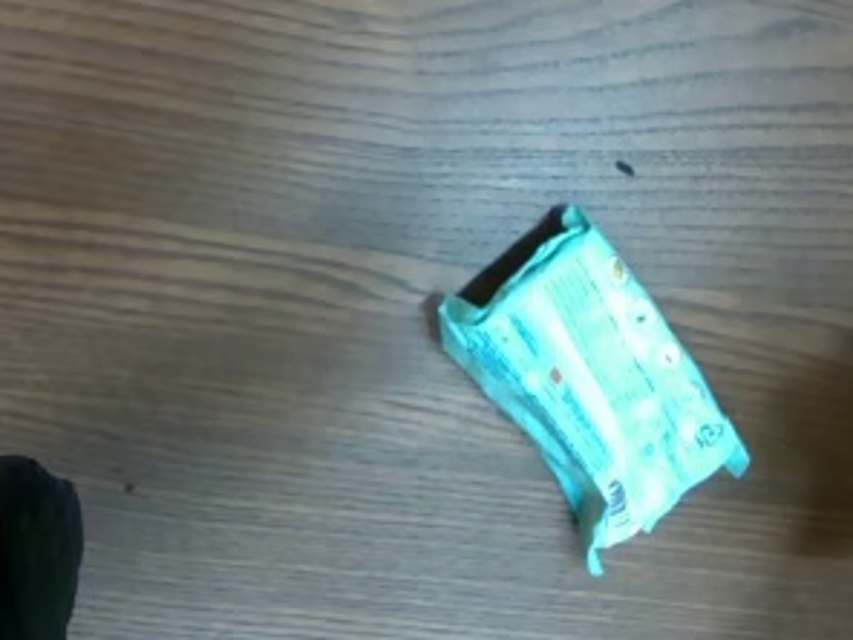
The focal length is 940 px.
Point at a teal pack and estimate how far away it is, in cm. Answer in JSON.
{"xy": [557, 335], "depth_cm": 33.7}
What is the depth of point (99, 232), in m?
0.335
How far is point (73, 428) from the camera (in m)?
0.332
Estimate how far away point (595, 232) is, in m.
0.347
